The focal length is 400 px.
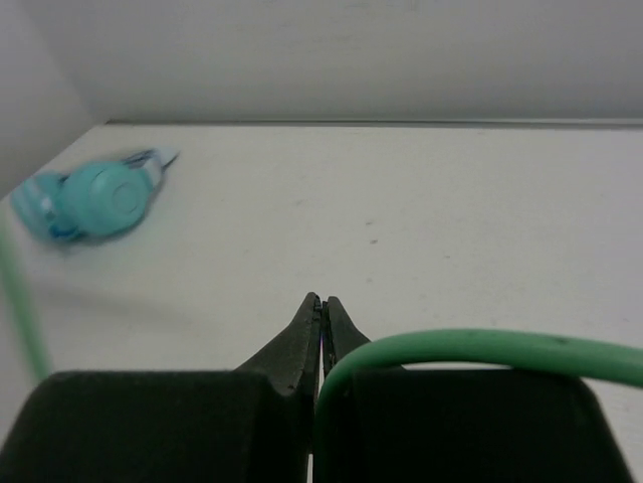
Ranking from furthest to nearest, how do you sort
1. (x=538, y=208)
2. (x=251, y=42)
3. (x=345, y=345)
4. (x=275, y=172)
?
1. (x=251, y=42)
2. (x=275, y=172)
3. (x=538, y=208)
4. (x=345, y=345)

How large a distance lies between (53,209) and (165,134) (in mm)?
244

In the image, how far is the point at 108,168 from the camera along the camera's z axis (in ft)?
1.43

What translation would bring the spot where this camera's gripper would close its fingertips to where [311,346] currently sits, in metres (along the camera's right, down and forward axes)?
(-0.001, 0.001, -0.054)

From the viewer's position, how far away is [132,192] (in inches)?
17.73

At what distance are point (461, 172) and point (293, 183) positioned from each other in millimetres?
190

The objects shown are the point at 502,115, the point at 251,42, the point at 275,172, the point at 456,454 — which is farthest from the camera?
the point at 251,42

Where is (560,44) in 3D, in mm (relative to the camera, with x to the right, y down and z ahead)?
(272, -232, 455)

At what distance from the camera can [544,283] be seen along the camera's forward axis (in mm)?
314

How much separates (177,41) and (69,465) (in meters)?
0.70

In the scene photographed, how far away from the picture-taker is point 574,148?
422 millimetres

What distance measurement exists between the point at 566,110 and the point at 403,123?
0.20 m

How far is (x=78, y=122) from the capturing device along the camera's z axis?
0.77m

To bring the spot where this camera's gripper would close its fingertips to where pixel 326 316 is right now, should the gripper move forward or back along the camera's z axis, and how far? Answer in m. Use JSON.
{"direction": "back", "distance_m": 0.030}

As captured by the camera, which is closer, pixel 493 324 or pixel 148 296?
pixel 493 324

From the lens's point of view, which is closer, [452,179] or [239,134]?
[452,179]

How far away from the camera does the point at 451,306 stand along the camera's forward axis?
31.5 centimetres

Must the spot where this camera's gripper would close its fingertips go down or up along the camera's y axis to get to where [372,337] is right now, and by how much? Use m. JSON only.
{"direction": "down", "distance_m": 0.050}

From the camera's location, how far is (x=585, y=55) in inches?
17.90

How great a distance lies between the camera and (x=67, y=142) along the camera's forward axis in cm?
74.7

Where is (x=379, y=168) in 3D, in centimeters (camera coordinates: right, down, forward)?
(6.1, -8.8, 45.9)

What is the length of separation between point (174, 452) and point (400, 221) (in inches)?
14.68

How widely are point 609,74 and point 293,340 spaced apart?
0.54 m

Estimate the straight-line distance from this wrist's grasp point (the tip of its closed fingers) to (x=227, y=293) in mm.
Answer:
239

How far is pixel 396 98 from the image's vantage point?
563mm

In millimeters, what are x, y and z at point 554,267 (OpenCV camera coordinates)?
(187, 19, 322)

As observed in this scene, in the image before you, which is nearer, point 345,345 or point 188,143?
point 345,345
